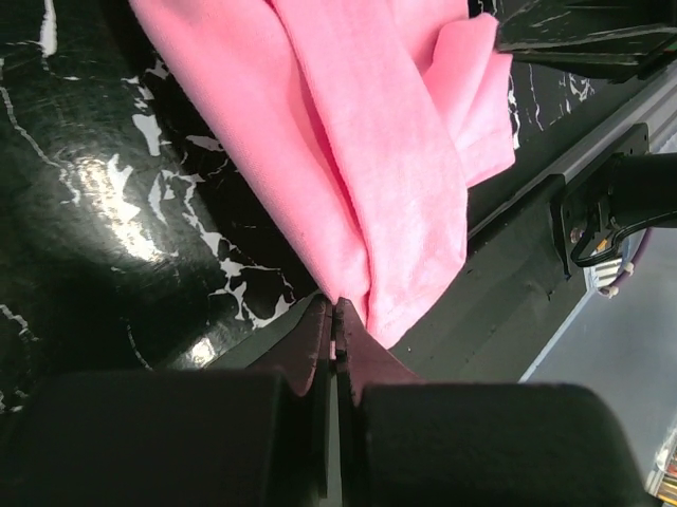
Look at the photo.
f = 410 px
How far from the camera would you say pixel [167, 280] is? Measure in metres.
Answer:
about 0.150 m
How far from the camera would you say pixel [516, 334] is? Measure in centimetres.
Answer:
about 30.5 cm
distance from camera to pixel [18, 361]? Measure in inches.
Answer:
about 4.9 in
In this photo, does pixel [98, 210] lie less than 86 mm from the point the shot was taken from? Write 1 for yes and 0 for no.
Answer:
0
